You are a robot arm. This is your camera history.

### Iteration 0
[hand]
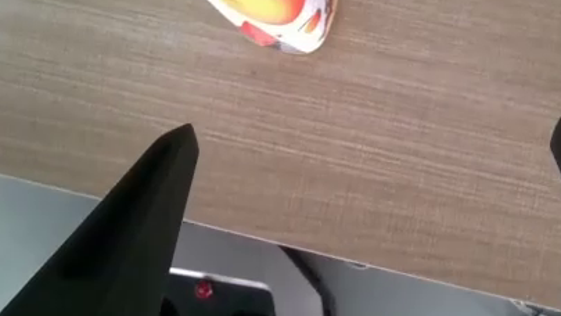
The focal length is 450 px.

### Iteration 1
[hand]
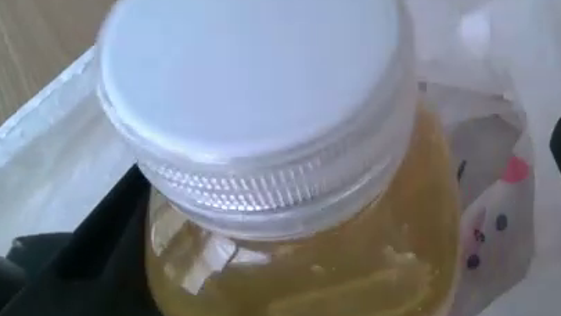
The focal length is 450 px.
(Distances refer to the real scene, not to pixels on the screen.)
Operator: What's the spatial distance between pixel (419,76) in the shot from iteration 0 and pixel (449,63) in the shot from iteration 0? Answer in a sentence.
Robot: It comes to 0.023m.
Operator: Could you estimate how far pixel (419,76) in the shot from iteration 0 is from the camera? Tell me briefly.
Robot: 0.297m from the camera.
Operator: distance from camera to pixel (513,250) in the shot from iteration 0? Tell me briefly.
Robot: 0.283m.
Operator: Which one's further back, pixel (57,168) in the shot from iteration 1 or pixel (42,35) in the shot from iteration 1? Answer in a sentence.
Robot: It's pixel (42,35) in the shot from iteration 1.
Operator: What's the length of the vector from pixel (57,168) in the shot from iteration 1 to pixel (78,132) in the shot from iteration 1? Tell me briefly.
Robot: About 0.018m, straight-line.
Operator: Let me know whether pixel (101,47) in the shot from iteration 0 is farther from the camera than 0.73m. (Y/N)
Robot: N.
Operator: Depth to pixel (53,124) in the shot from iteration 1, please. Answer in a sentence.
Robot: The camera is 0.188m from pixel (53,124) in the shot from iteration 1.
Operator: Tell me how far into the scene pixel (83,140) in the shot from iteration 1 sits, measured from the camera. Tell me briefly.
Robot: Approximately 0.195m.
